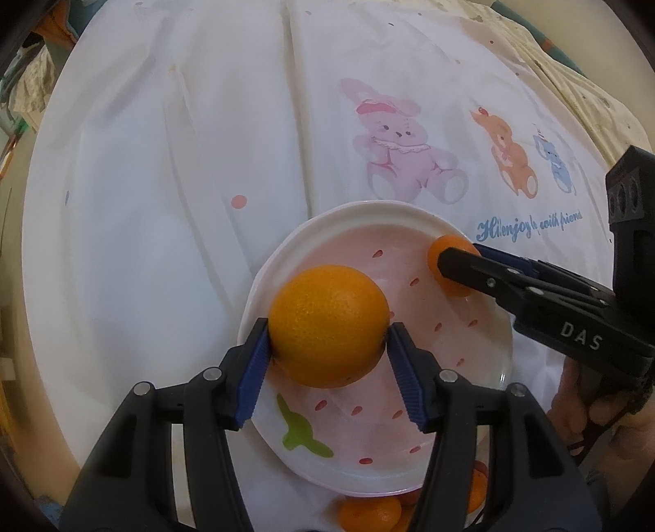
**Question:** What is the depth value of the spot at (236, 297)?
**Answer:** Approximately 13.9cm.

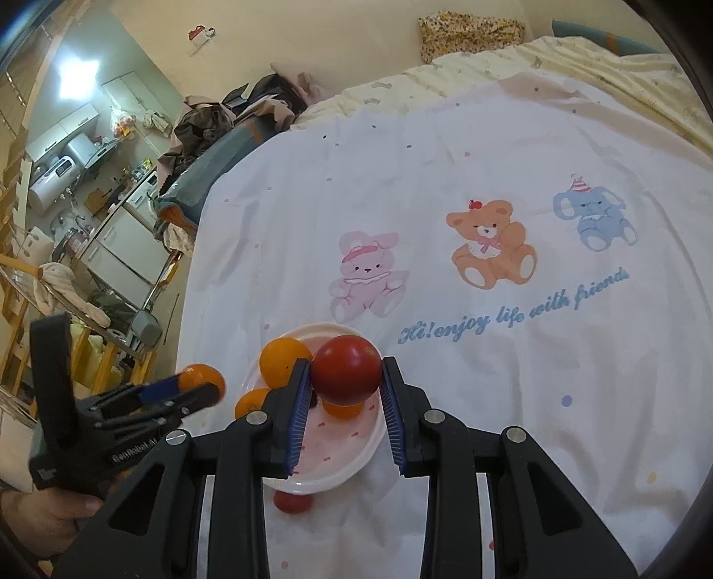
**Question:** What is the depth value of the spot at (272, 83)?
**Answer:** Approximately 95.8cm.

